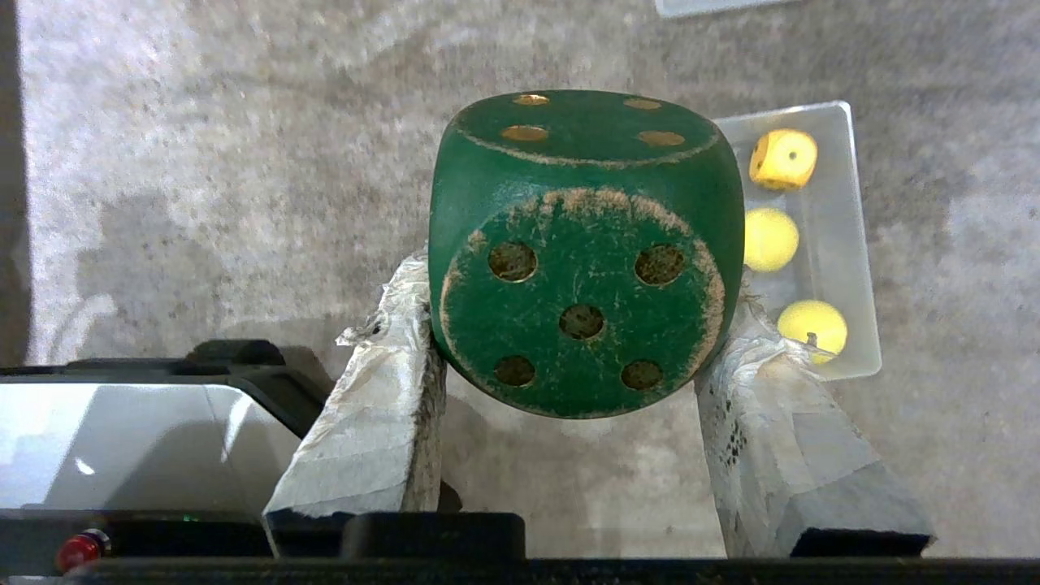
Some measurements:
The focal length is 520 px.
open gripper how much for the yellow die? approx. 0.061 metres
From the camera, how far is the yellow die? approx. 0.522 metres
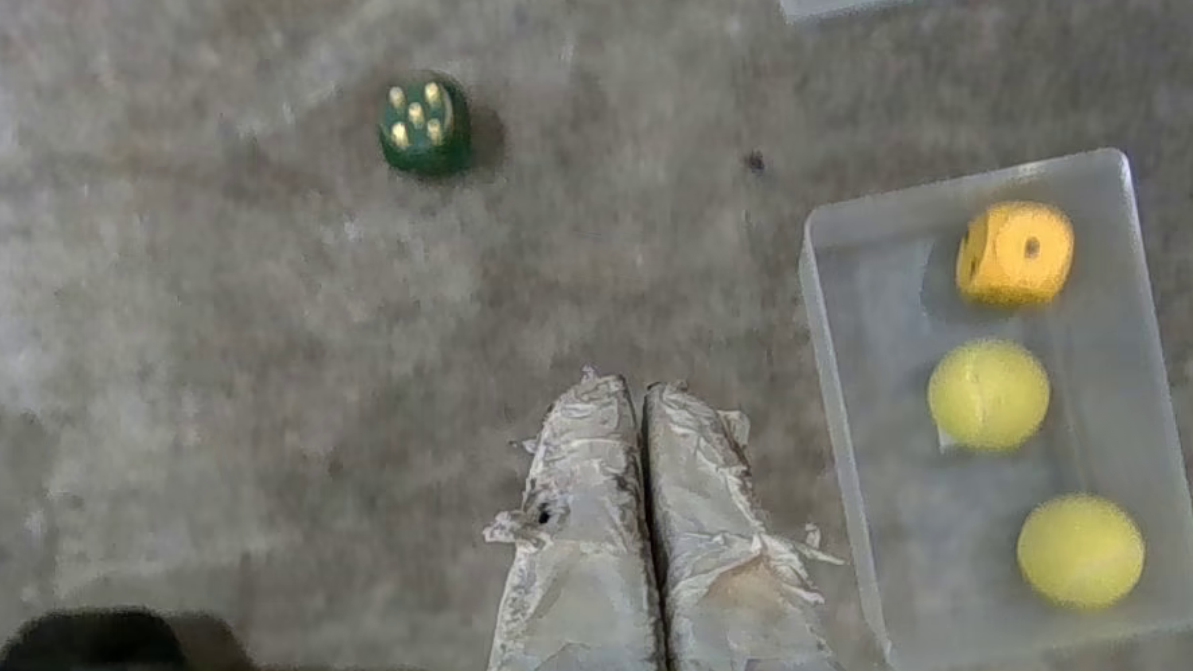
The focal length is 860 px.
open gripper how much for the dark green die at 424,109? approx. 0.056 metres
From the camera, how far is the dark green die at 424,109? approx. 0.525 metres
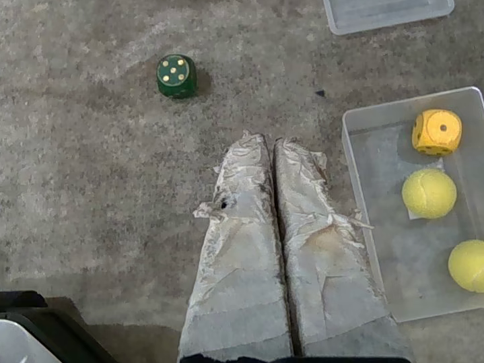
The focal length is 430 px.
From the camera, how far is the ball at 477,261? approx. 0.528 metres
